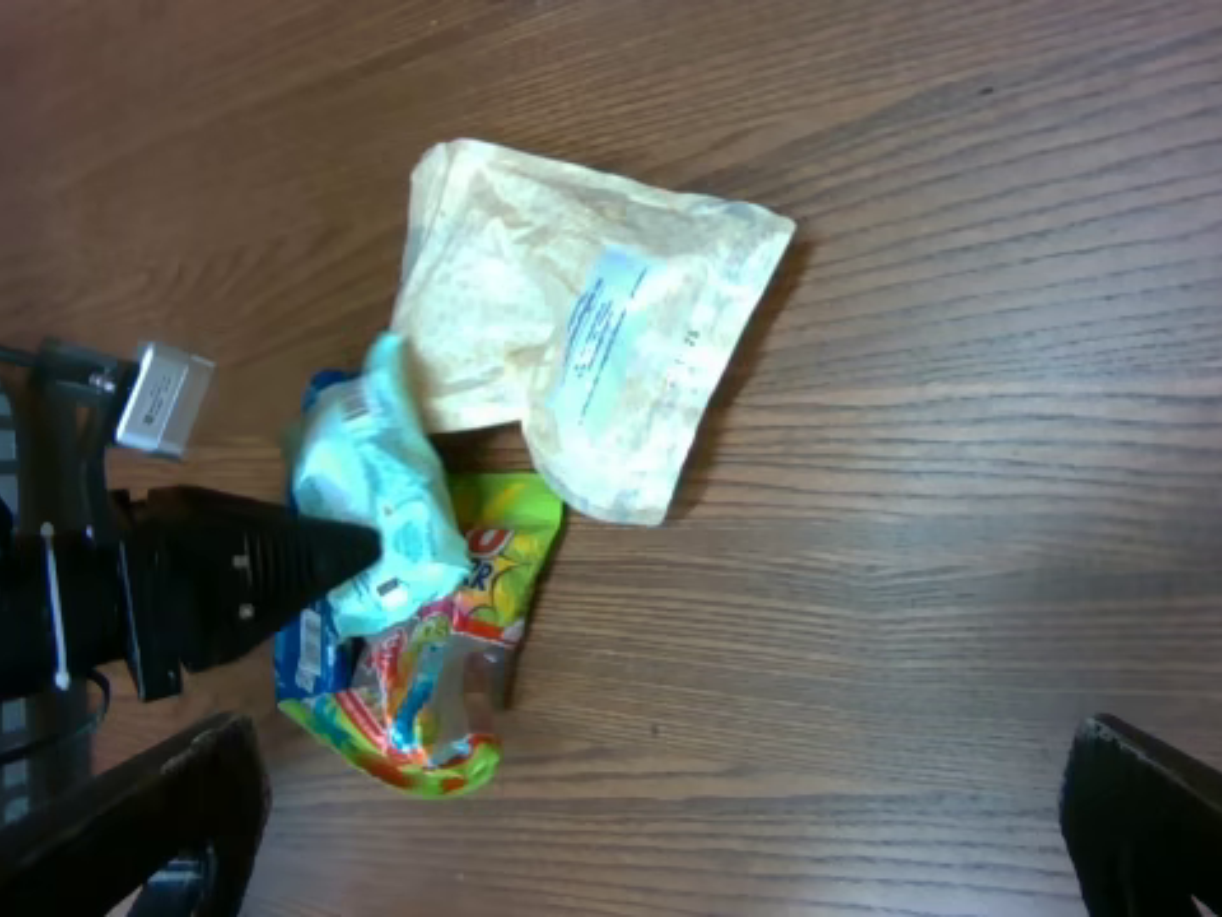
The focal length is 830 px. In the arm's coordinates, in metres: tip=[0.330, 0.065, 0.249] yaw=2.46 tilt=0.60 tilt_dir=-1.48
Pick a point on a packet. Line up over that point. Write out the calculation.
Packet: pixel (584, 278)
Where the gripper would land: (945, 538)
Offset right in the picture ≈ -0.145 m
Offset up in the picture ≈ 0.109 m
Picture right, in the arm's axes = (cos(yaw), sin(yaw)) = (cos(2.46), sin(2.46)) = (-0.777, 0.630)
Picture up, in the arm's axes = (-sin(yaw), cos(yaw)) = (-0.630, -0.777)
Move = offset right * picture right + offset up * picture up = -0.145 * (-0.777, 0.630) + 0.109 * (-0.630, -0.777) = (0.044, -0.176) m
Target = tip + move = (0.330, 0.065) + (0.044, -0.176) = (0.374, -0.111) m
Length of the move = sqrt(0.044^2 + (-0.176)^2) = 0.181 m
Lined up before moving (within 0.02 m)? 0.181 >= 0.02, so no
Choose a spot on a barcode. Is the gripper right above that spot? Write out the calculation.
Barcode: pixel (306, 673)
Where the gripper would land: (945, 538)
Offset right in the picture ≈ -0.336 m
Offset up in the picture ≈ -0.091 m
Picture right, in the arm's axes = (cos(yaw), sin(yaw)) = (cos(2.46), sin(2.46)) = (-0.777, 0.630)
Picture up, in the arm's axes = (-sin(yaw), cos(yaw)) = (-0.630, -0.777)
Move = offset right * picture right + offset up * picture up = -0.336 * (-0.777, 0.630) + (-0.091) * (-0.630, -0.777) = (0.318, -0.141) m
Target = tip + move = (0.330, 0.065) + (0.318, -0.141) = (0.648, -0.076) m
Length of the move = sqrt(0.318^2 + (-0.141)^2) = 0.348 m
Lined up (within 0.02 m)? 0.348 >= 0.02, so no
